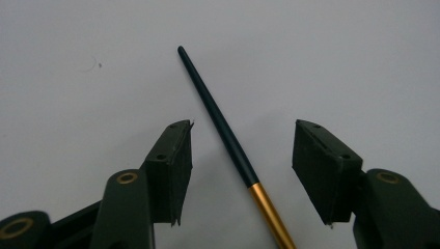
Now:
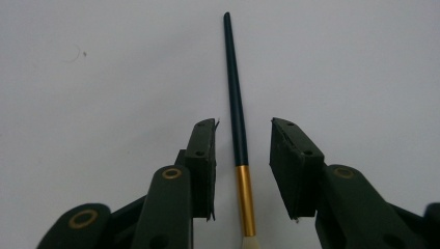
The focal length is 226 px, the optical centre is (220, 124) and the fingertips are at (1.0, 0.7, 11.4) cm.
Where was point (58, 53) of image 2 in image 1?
[75, 63]
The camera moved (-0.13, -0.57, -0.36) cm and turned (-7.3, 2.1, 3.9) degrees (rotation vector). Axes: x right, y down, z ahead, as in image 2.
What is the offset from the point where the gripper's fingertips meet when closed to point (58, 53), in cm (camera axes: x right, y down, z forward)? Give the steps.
In image 1: (75, 63)
Lens distortion: small, but the point shifts too little to triangulate reliably
Depth ~ 15.8 cm
Right of the camera = (x - centre x) * depth / focal length = (58 - 220) * 15.8 / 226 = -11.3 cm
Down from the camera = (y - centre y) * depth / focal length = (53 - 124) * 15.8 / 226 = -5.0 cm
Offset = (right, down, depth) - fingertips = (-11.3, -5.0, 15.8) - (1.0, 0.7, 11.4) = (-12.3, -5.7, 4.4) cm
Is that point where the fingertips would close? no
